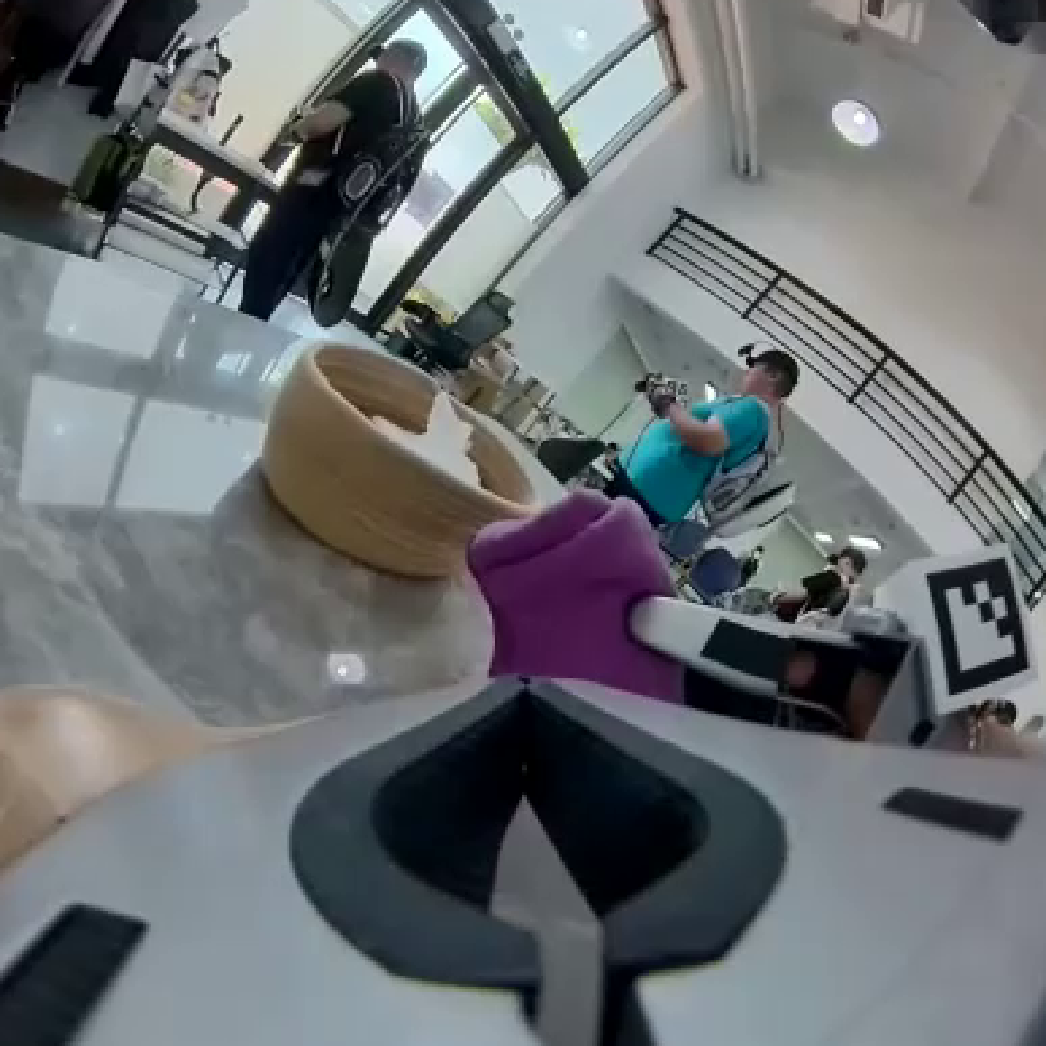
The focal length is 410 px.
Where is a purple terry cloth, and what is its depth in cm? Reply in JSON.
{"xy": [563, 571], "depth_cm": 21.0}
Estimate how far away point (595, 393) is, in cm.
637.6
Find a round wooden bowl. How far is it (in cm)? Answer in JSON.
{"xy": [371, 501], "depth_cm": 23.6}
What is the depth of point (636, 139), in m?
3.521
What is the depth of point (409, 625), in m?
0.251
